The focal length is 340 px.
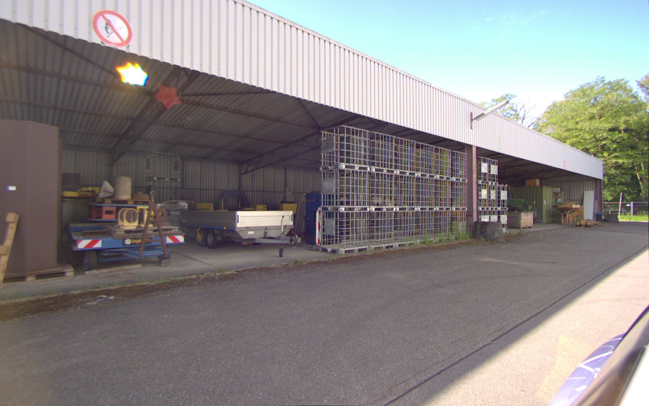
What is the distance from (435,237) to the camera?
12195 mm

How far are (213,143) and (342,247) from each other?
11.9 meters

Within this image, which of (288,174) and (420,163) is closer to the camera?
(420,163)

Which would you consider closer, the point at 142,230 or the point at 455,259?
the point at 142,230

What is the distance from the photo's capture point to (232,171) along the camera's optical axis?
22.5 m

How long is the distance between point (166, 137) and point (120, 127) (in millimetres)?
2195

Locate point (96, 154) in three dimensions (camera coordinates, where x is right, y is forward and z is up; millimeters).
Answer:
(-11716, 17556, 2241)

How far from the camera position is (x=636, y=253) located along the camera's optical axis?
33.9 feet

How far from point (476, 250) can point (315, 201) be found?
527 cm

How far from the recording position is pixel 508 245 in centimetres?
1174

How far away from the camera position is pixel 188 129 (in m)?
15.7

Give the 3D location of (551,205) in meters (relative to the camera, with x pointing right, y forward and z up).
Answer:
(18.54, 26.90, -0.45)

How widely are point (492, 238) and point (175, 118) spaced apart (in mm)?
13841

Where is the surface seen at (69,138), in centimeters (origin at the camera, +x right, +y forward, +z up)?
(-1200, 1604, 278)

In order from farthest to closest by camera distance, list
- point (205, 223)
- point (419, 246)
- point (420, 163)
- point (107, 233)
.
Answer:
point (420, 163) → point (419, 246) → point (205, 223) → point (107, 233)

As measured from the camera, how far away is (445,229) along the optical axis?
14742mm

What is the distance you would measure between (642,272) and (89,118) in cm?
1818

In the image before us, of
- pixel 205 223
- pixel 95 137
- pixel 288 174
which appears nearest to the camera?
pixel 205 223

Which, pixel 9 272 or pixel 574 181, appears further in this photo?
pixel 574 181

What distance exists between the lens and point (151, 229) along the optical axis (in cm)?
703

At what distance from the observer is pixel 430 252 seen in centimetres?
1009

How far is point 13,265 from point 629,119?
62.4 m

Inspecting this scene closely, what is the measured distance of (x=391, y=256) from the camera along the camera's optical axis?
30.2 feet
